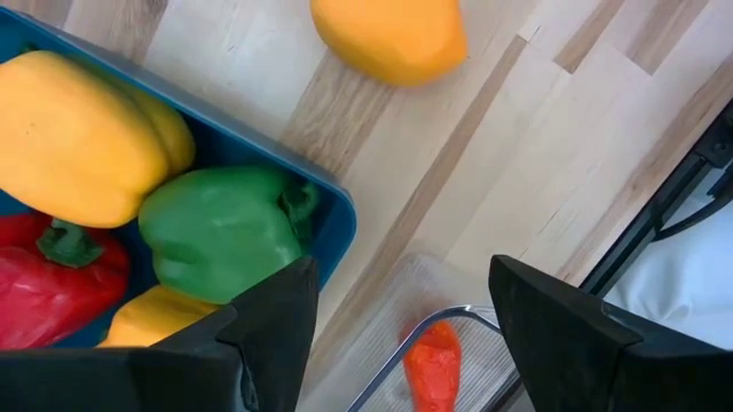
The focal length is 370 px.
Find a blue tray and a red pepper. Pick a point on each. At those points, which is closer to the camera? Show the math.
Blue tray: pixel (255, 148), depth ≈ 16.6 cm
Red pepper: pixel (431, 362), depth ≈ 24.6 cm
Depths: 16.6 < 24.6
Closer to the camera: blue tray
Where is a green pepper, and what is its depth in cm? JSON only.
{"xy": [225, 218], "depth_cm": 17.2}
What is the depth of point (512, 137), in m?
0.237
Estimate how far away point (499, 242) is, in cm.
25.9
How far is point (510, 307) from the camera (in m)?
0.093
